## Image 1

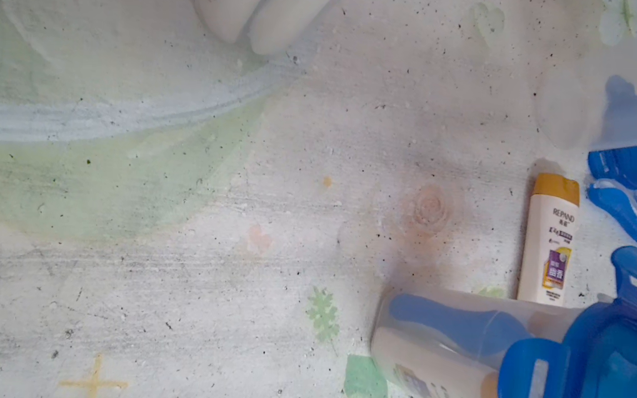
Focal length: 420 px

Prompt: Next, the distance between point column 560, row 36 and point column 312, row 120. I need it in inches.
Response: 10.4 in

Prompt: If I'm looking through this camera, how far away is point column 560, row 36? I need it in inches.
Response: Close to 15.5 in.

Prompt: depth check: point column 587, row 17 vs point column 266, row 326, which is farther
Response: Point column 587, row 17.

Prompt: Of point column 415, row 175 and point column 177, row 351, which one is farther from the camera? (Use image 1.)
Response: That's point column 415, row 175.

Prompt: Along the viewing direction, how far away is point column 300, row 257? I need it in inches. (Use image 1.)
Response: 10.8 in.

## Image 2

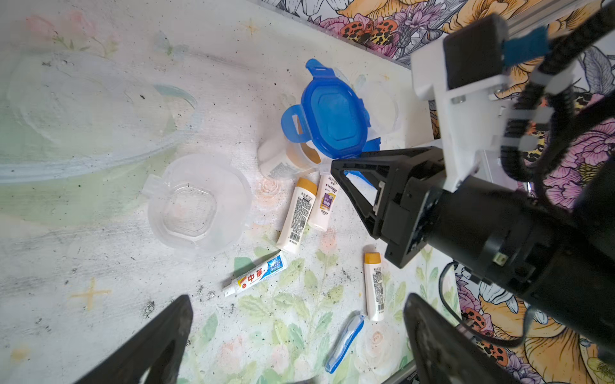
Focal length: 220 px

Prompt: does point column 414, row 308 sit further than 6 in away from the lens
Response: No.

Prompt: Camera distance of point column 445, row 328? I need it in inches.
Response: About 2.9 in from the camera.

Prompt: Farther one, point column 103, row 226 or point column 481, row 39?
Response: Point column 103, row 226 is further.

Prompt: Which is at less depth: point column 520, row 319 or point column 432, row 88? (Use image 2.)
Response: I'd say point column 432, row 88.

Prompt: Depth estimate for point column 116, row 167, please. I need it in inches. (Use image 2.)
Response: 10.3 in.

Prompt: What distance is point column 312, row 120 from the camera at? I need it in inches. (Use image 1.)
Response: Approximately 11.2 in.

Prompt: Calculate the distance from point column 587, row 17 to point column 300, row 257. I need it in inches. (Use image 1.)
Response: 14.2 in

